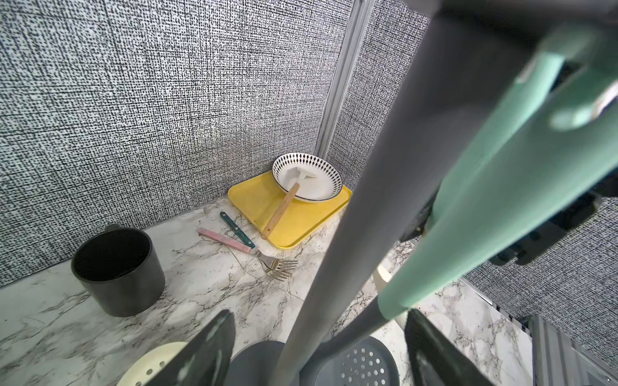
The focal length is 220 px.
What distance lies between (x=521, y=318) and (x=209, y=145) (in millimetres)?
835

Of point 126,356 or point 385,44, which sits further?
point 385,44

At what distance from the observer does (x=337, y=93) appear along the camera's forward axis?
636 millimetres

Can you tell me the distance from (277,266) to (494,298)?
0.569 meters

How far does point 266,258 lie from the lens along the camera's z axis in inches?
16.76

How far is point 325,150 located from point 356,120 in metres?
0.148

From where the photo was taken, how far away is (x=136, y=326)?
1.000ft

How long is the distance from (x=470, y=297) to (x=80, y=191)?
77.1 centimetres

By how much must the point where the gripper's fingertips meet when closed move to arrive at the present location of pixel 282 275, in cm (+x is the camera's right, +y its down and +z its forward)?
(-6.4, 9.1, 31.9)

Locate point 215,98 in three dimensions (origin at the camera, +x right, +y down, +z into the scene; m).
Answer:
(-0.190, -0.174, 0.407)

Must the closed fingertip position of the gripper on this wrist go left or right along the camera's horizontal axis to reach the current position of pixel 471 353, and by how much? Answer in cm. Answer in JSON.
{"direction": "right", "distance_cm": 29.6}

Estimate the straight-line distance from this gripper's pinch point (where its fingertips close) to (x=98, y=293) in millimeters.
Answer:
316

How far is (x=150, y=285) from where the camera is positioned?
0.992 ft

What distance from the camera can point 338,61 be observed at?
59.2cm

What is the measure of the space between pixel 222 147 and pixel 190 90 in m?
0.127

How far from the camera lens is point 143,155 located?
368mm

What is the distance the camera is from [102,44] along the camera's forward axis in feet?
0.880

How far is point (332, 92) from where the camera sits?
63.9 cm

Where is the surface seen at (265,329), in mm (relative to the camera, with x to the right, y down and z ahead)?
(-81, 199, 345)

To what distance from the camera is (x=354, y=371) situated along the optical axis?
1.068 feet

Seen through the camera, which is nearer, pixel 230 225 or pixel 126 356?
pixel 126 356

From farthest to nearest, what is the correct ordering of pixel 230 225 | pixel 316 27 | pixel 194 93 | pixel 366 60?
1. pixel 366 60
2. pixel 316 27
3. pixel 230 225
4. pixel 194 93

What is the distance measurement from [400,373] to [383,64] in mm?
613

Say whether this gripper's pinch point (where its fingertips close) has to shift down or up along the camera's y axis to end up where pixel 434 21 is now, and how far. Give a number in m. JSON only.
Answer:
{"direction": "up", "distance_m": 0.084}

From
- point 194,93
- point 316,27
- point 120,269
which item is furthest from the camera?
point 316,27

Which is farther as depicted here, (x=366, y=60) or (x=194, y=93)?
(x=366, y=60)

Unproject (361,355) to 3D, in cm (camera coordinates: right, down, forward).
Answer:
(7.1, 23.0, 33.4)
